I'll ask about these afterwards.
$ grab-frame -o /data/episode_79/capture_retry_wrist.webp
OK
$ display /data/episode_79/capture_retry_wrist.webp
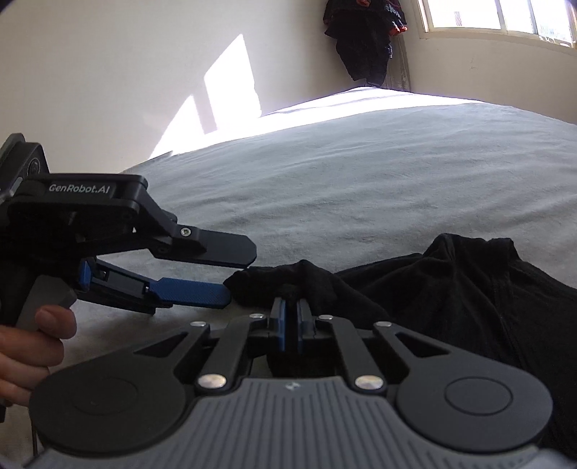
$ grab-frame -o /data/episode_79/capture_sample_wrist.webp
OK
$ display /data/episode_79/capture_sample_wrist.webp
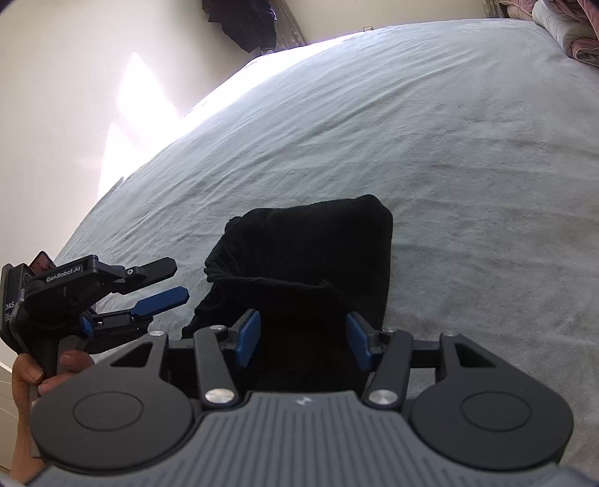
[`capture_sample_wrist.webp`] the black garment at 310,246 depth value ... 21.6cm
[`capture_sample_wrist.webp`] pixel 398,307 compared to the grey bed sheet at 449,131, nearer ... Pixel 398,307
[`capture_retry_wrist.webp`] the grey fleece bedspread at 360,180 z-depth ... 31.7cm
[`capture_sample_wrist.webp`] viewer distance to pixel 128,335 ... 22.4cm
